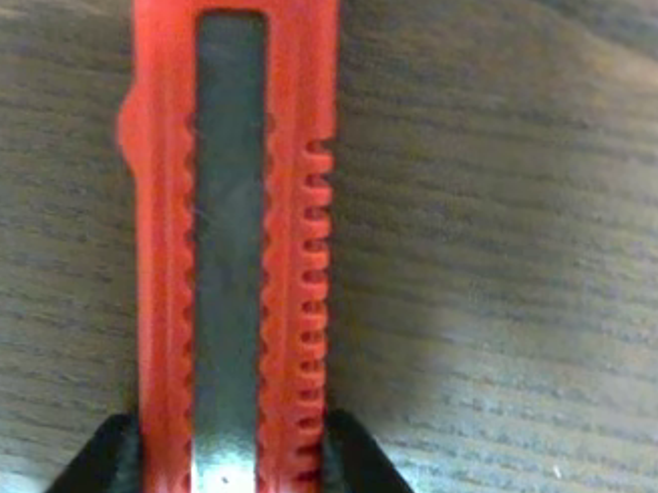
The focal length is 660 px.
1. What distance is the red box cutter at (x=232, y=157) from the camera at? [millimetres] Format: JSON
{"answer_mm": 78}
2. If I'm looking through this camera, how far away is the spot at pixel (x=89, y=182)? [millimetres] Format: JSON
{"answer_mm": 86}
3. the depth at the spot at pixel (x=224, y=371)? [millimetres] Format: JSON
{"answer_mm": 84}
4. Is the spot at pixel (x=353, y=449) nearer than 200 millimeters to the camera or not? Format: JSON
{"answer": true}
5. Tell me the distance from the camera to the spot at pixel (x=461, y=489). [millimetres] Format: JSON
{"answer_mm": 106}
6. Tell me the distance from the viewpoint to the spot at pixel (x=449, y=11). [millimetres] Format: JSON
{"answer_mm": 87}
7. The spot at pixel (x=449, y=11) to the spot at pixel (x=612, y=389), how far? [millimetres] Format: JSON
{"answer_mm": 60}
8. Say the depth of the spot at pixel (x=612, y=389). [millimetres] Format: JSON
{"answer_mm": 105}
